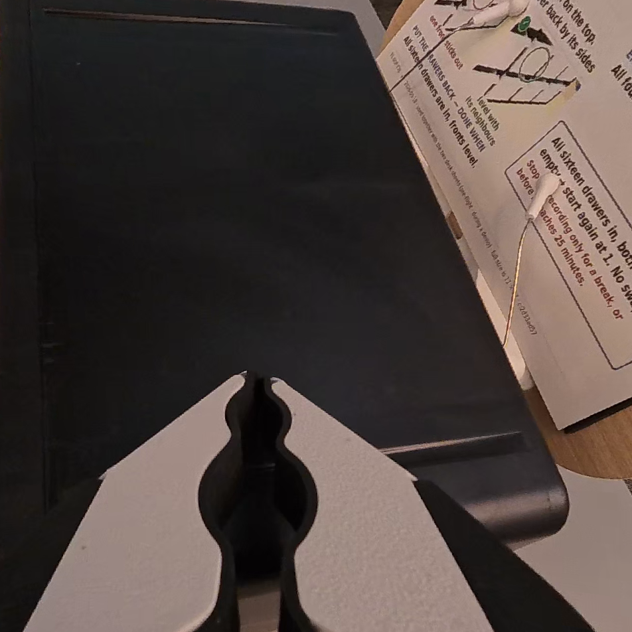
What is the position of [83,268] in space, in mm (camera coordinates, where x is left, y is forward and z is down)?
(74, 167, -13)

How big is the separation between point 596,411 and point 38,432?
23.5 centimetres

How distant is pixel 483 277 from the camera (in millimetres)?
314

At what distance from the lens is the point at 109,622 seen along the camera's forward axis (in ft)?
0.201

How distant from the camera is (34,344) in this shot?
14.7 centimetres

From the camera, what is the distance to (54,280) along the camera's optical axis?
16.2 centimetres

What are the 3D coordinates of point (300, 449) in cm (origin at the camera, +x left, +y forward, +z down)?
(0.4, 10.1, 2.7)

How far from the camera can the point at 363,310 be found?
18.4cm

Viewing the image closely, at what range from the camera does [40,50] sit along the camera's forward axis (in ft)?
0.739

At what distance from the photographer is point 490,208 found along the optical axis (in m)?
0.322

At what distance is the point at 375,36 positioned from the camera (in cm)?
73.1

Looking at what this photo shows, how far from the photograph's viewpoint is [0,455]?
125 millimetres

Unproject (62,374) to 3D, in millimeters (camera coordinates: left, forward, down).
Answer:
(72, 143, 18)
